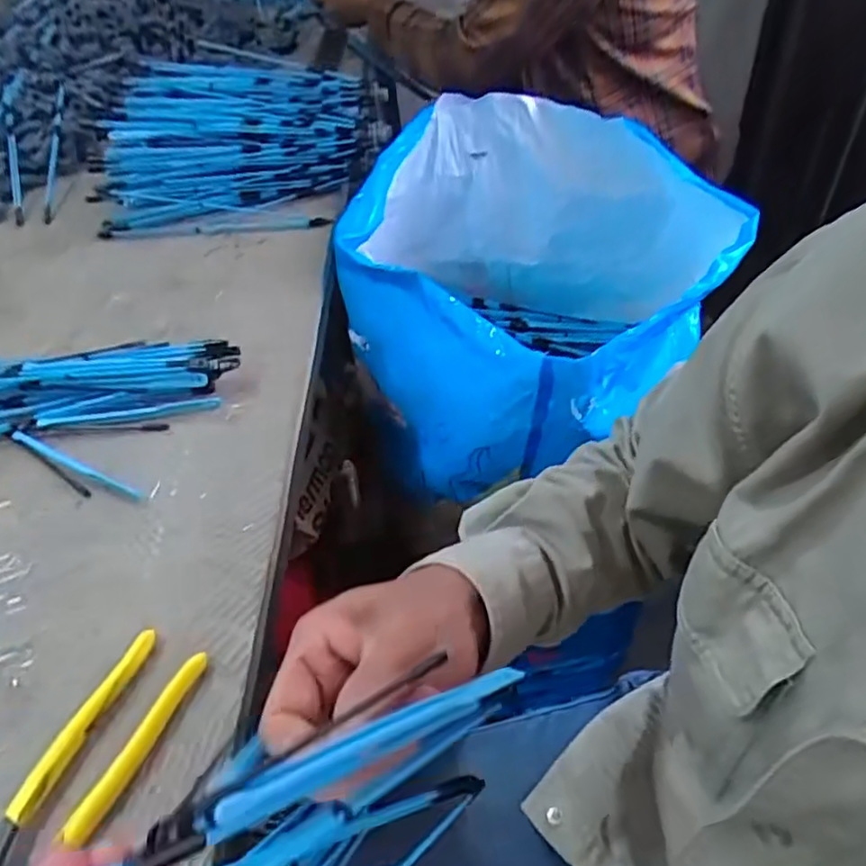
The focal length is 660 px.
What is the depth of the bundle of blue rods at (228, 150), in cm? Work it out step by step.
Edge pixels: (106, 135), (391, 135)
Real size: about 33.3 cm
Apparent size = 391 - 106 = 285 px
Depth = focal length * real size / apparent size = 660 * 33.3 / 285 = 77.1 cm
